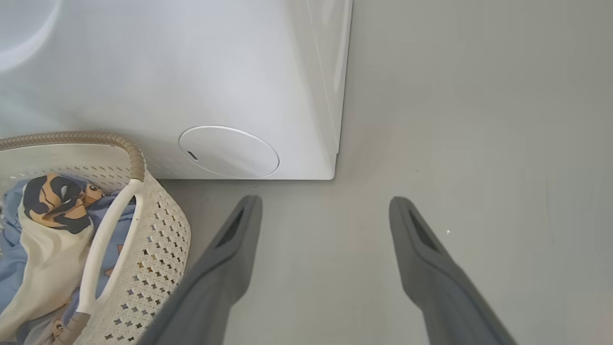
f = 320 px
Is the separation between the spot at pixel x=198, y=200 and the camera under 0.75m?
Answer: yes
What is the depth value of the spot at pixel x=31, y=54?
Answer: ~0.245m
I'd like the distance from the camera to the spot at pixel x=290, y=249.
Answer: ~0.370m
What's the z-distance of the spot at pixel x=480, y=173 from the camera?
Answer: ~0.363m
